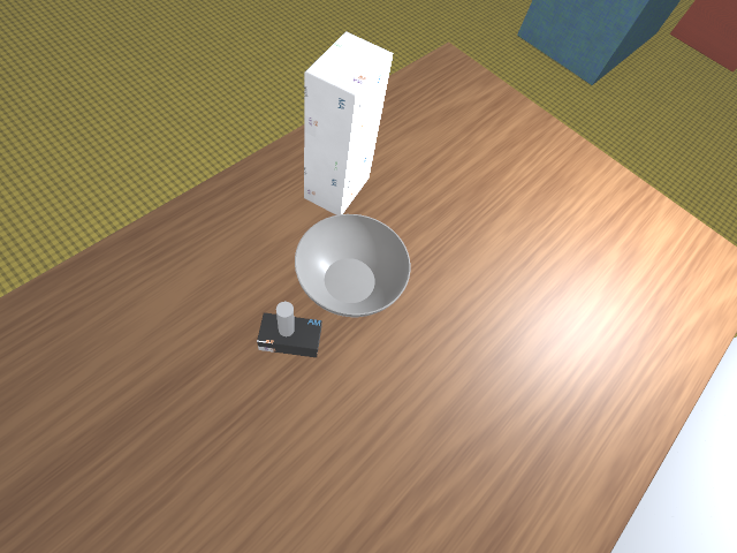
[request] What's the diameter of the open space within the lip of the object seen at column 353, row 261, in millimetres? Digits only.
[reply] 145
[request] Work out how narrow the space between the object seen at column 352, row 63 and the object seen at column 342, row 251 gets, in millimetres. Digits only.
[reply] 34
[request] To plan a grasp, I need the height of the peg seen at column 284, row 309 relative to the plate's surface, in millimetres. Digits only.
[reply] 59
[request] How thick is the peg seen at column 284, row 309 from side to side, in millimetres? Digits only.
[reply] 19
